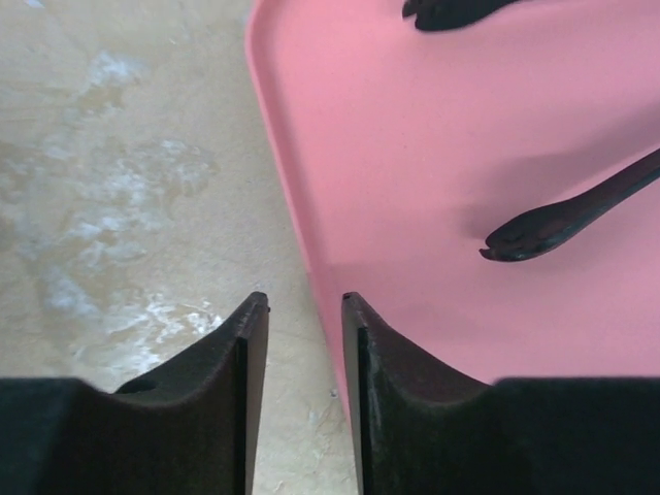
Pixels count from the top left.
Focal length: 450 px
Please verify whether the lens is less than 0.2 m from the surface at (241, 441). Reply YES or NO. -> YES.
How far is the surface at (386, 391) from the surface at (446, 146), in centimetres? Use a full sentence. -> The vector from the surface at (386, 391) to the surface at (446, 146) has a length of 13.0 cm.
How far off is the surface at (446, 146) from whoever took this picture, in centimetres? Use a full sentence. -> The surface at (446, 146) lies at roughly 18.5 cm from the camera.
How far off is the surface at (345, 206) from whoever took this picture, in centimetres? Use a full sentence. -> The distance between the lens and the surface at (345, 206) is 18.6 cm.
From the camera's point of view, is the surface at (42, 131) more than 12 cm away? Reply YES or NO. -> YES.
